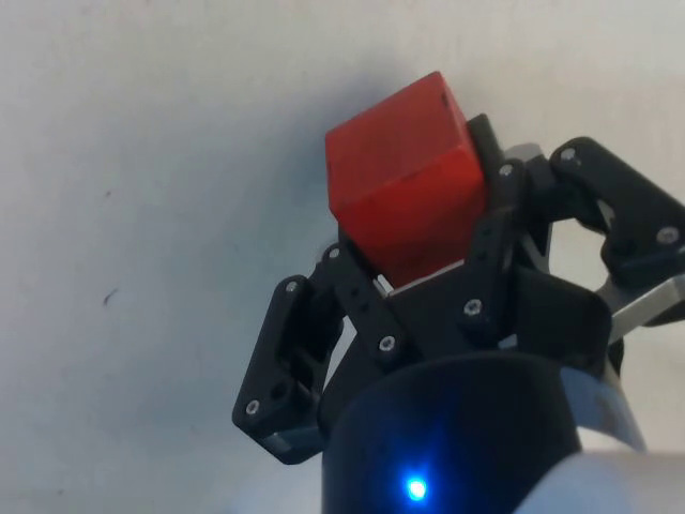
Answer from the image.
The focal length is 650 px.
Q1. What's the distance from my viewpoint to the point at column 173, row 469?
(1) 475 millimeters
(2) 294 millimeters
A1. 1

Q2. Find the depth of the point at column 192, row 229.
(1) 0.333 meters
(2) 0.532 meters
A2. 1

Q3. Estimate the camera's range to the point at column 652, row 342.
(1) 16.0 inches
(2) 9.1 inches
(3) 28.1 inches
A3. 1

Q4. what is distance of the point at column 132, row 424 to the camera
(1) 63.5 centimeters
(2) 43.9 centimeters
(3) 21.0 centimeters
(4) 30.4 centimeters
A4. 2

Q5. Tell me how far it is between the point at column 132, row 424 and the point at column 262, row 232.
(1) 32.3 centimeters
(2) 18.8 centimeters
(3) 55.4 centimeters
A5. 2

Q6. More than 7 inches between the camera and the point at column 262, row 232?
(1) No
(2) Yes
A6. 2

